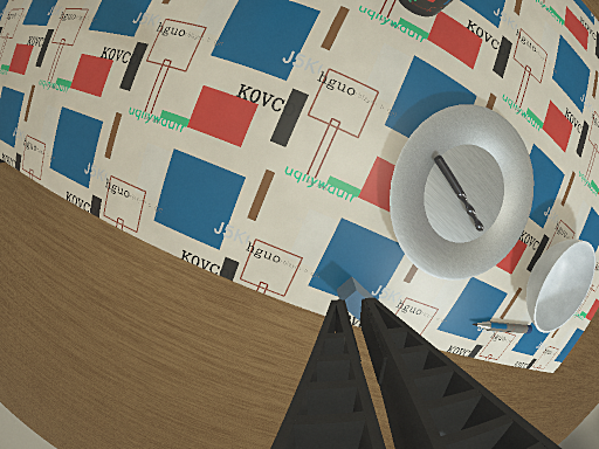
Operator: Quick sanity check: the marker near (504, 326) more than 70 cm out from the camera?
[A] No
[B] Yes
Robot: A
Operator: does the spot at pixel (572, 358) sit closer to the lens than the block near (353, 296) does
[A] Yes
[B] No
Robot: B
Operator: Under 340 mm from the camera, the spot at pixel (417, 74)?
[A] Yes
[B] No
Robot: A
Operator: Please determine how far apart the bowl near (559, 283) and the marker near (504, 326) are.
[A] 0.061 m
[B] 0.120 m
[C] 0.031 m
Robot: B
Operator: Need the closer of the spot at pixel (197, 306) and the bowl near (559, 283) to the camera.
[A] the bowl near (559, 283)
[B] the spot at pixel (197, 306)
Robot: A
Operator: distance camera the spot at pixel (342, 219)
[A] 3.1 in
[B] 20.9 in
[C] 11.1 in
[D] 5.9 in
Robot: C
